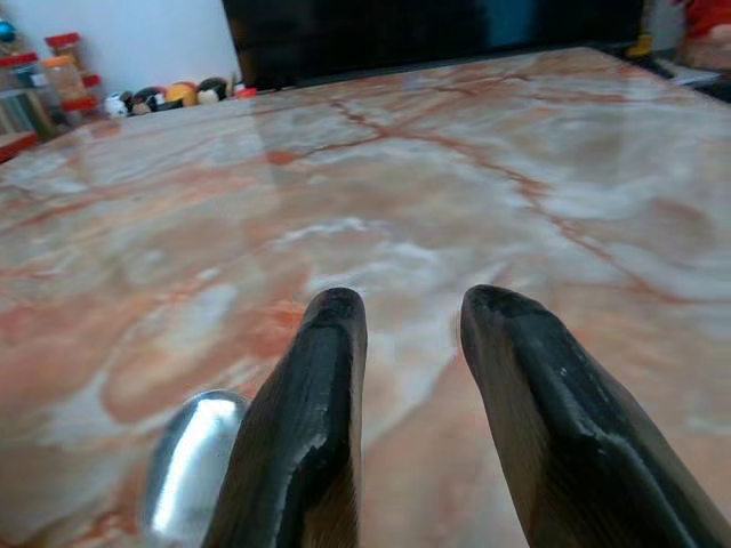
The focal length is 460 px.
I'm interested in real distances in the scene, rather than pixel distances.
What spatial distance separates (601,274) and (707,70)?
1213mm

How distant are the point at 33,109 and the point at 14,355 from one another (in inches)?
55.48

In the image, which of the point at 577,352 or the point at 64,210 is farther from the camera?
the point at 64,210

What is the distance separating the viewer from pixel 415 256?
0.899 ft

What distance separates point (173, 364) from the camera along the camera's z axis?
0.225 m

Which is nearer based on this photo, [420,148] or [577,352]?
[577,352]

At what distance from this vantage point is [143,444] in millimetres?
185

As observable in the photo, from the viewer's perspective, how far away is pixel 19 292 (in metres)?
0.317

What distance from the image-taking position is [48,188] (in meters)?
0.528

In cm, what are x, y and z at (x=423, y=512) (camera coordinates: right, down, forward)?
(1.9, 7.9, 14.5)

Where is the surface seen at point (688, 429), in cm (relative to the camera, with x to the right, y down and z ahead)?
(11.0, 5.6, 15.3)

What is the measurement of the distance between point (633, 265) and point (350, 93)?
0.562 m

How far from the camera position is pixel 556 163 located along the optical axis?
0.356 metres

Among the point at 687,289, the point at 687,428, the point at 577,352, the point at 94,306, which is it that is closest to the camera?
the point at 577,352

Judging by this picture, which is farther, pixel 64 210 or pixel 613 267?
pixel 64 210

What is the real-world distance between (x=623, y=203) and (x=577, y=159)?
8.1 centimetres

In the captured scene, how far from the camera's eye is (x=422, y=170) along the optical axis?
15.20 inches

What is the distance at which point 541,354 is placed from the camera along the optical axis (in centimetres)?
6.8

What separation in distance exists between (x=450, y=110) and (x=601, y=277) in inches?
14.04

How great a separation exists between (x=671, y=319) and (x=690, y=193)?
0.443 feet

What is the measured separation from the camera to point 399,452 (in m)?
0.164

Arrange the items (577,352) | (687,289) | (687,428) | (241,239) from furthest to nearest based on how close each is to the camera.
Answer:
(241,239), (687,289), (687,428), (577,352)

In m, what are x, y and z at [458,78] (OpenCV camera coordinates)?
(0.138, -0.280, 0.666)
